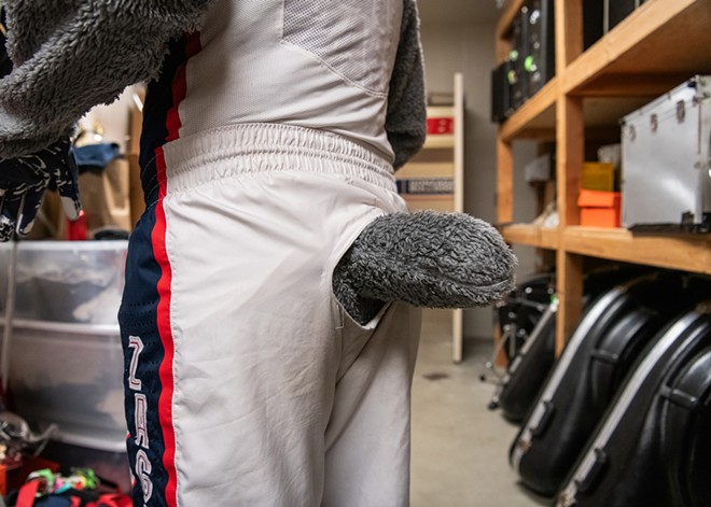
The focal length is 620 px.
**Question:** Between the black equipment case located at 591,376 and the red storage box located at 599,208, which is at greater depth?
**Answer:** I think the red storage box.

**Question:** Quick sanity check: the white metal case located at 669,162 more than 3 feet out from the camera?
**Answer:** yes

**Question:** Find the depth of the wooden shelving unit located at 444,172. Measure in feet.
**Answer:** Estimated at 12.7 feet.

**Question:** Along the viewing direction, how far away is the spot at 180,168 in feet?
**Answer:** 3.1 feet, roughly.

